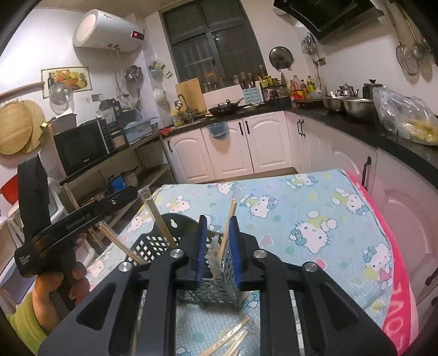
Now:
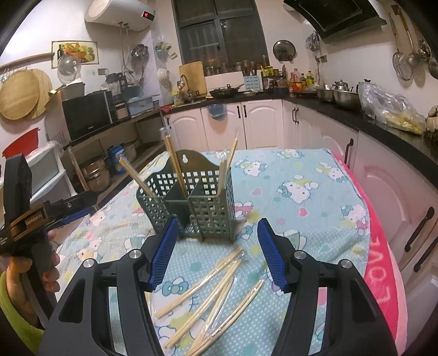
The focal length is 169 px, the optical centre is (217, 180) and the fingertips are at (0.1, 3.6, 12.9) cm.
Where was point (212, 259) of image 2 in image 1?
[215, 329]
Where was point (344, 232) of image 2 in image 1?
[365, 288]
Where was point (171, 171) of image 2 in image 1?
[161, 234]
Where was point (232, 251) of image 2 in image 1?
[238, 321]
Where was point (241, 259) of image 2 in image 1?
[247, 331]
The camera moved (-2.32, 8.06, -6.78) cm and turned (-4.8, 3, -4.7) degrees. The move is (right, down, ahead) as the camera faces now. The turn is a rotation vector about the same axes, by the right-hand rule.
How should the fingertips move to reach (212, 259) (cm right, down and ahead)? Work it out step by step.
Same point in image 1: (215, 329)
Lens distortion: too large to triangulate
Estimated depth ~ 27.3 cm
Right of the camera ~ -0.9 cm
Down from the camera ~ 13.9 cm
From the fingertips = (right, down, depth) - fingertips = (-0.9, 13.9, 27.3) - (0.1, 3.6, 12.9) = (-1.0, 10.3, 14.4) cm
Would closing now pinch that exact spot? no
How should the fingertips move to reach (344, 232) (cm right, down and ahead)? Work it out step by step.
Same point in image 1: (365, 288)
Lens distortion: too large to triangulate
Estimated depth ~ 23.6 cm
Right of the camera ~ 23.6 cm
Down from the camera ~ 9.7 cm
From the fingertips = (right, down, depth) - fingertips = (23.6, 9.7, 23.6) - (0.1, 3.6, 12.9) = (23.5, 6.1, 10.7) cm
Would closing now pinch that exact spot? no
